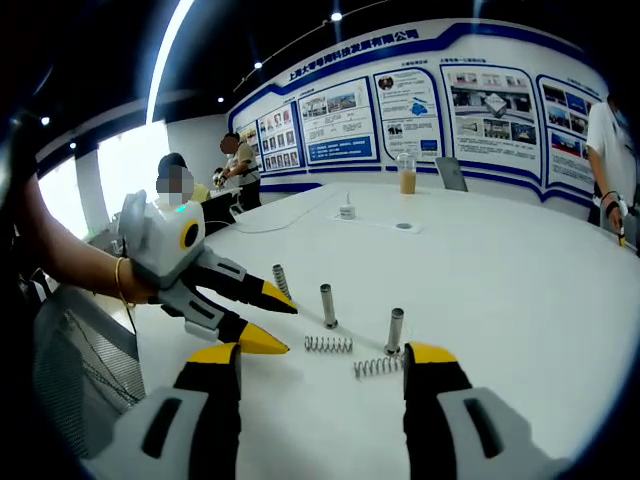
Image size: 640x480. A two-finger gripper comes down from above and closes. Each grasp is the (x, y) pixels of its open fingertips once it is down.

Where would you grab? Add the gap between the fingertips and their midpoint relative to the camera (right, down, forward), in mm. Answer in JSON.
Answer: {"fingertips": [[365, 336], [421, 331]], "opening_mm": 56, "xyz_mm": [68, 84, 182]}

